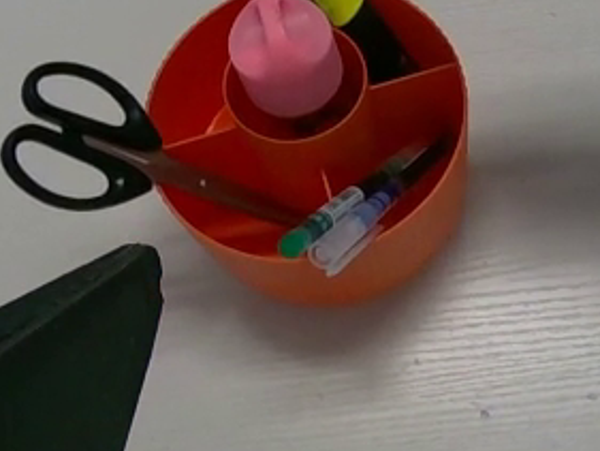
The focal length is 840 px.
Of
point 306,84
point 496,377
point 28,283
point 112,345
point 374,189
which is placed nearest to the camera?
point 112,345

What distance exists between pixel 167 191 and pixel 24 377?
277 millimetres

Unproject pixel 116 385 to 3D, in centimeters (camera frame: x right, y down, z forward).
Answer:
(-2.8, 2.5, 13.8)

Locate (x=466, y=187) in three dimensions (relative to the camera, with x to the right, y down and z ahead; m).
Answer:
(0.092, -0.021, 0.456)

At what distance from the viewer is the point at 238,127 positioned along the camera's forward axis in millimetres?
352

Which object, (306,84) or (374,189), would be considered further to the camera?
(374,189)

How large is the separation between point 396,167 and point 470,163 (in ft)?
0.29

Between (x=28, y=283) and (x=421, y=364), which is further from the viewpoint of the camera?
(x=28, y=283)

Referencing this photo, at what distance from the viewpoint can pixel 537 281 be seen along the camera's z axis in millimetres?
430

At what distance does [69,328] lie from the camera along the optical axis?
0.395 ft

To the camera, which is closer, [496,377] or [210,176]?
[210,176]

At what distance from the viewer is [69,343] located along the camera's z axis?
0.396 feet

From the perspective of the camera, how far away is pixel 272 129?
356 mm

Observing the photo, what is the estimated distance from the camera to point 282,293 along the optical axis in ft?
1.35

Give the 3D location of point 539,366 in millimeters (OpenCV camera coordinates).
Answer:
(120, 71, 414)

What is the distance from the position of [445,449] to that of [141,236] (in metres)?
0.20

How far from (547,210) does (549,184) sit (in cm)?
1.5

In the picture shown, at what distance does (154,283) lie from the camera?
0.528ft

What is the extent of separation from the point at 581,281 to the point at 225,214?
0.610 ft

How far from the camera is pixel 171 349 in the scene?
0.45 metres

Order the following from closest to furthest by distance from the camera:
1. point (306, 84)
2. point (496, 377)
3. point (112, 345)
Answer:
1. point (112, 345)
2. point (306, 84)
3. point (496, 377)

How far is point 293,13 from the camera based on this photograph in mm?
329

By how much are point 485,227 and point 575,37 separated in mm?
134
